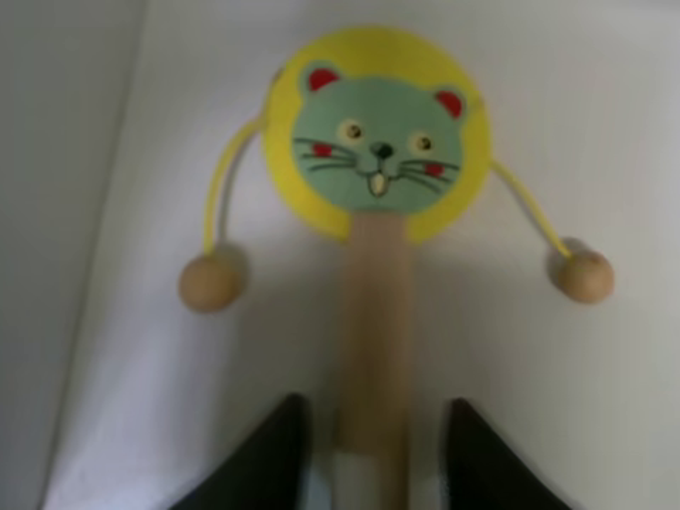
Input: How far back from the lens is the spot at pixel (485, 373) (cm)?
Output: Somewhere near 9 cm.
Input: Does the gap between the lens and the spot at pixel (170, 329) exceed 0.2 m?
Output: nope
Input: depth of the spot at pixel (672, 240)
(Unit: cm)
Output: Around 10 cm.
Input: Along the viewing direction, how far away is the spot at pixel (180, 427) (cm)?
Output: Approximately 9 cm.
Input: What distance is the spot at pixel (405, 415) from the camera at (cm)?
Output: Estimated at 9 cm.
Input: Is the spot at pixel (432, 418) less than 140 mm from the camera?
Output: yep
